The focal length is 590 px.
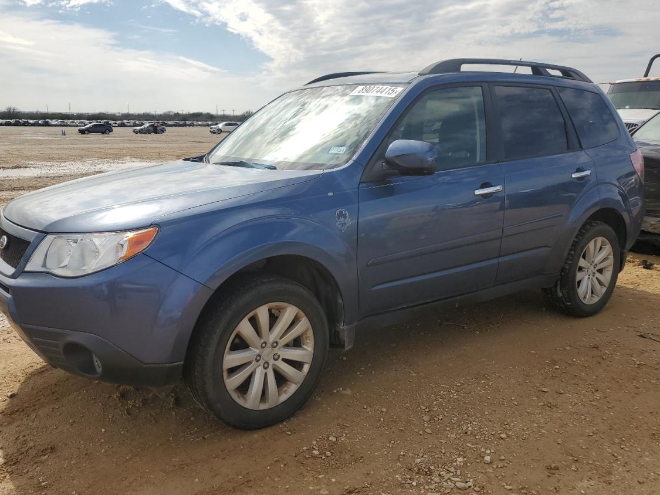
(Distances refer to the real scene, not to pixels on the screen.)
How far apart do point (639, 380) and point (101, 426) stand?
322cm

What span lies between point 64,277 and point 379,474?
1.69 m

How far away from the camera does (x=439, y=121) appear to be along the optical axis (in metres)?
3.81

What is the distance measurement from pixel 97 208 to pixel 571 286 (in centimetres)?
352

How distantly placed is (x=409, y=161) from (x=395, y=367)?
140cm

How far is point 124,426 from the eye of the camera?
315cm

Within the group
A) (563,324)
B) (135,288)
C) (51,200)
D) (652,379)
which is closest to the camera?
(135,288)

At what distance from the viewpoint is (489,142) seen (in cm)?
403

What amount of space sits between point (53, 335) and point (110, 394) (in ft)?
2.94

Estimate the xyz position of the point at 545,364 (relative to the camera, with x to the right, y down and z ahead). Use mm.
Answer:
(1423, 774, 3964)

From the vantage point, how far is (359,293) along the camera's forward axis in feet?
11.1

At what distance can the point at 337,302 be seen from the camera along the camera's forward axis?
3.35 m

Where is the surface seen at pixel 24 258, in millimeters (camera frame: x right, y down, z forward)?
(-1459, 55, 2802)

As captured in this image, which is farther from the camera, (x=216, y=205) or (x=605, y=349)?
(x=605, y=349)

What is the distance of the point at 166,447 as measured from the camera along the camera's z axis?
2969 millimetres

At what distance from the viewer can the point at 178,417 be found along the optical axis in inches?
128

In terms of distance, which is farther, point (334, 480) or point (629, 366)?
point (629, 366)

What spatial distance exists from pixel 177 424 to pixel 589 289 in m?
3.37

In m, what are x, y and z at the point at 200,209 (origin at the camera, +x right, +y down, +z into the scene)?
(-0.63, -0.18, 2.85)

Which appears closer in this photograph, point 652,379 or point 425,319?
point 652,379

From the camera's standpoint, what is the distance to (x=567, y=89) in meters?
4.72

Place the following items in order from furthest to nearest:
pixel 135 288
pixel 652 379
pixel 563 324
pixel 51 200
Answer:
pixel 563 324 > pixel 652 379 > pixel 51 200 > pixel 135 288

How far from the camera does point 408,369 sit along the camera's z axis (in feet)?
12.6
